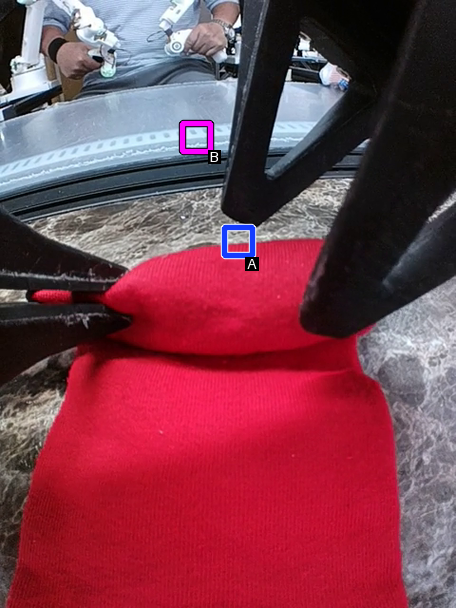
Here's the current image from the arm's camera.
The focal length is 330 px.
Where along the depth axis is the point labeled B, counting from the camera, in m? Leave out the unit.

0.23

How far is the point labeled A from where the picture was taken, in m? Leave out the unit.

0.13

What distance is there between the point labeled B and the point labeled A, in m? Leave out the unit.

0.15

